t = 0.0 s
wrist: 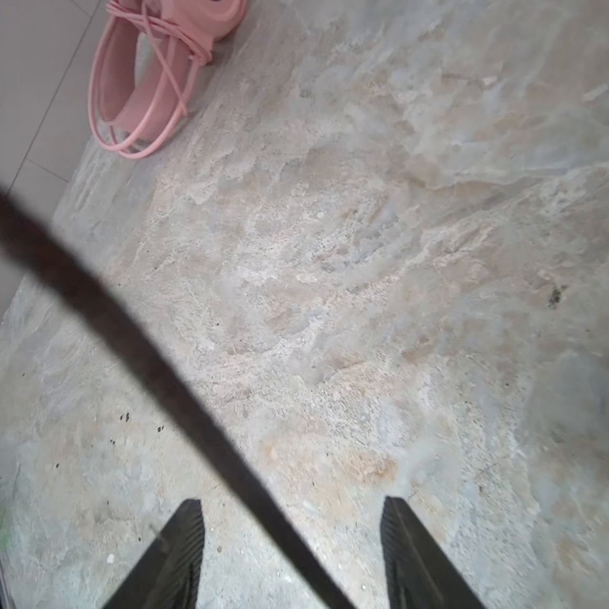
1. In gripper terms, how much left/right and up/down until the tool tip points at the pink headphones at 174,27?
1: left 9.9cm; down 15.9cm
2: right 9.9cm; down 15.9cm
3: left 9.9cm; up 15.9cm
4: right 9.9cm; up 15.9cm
3
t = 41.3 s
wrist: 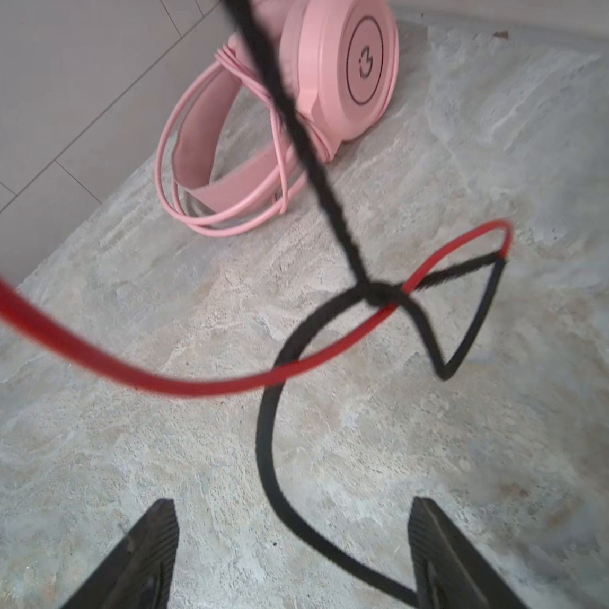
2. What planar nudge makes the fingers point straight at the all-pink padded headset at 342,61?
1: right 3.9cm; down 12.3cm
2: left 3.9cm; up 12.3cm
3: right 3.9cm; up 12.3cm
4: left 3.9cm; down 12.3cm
3
